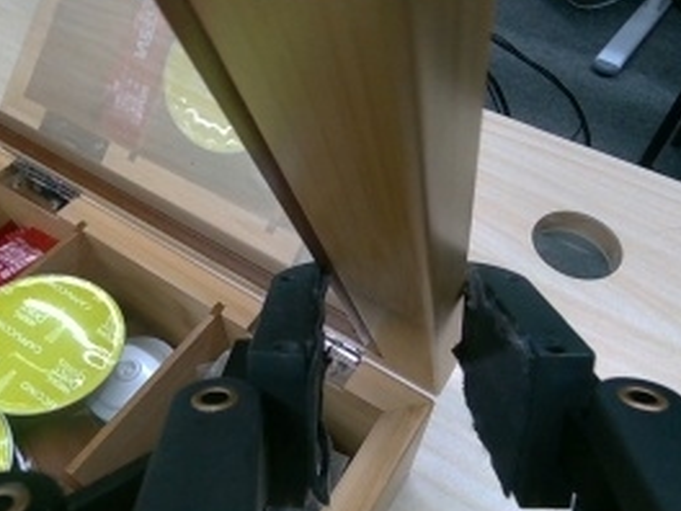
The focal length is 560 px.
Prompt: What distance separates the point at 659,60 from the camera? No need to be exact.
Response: approx. 1.55 metres

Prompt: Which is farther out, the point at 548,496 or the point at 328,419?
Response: the point at 328,419

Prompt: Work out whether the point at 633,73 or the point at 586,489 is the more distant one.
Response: the point at 633,73

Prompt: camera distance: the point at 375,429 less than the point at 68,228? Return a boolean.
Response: true

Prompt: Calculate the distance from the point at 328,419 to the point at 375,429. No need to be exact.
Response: approx. 0.03 metres

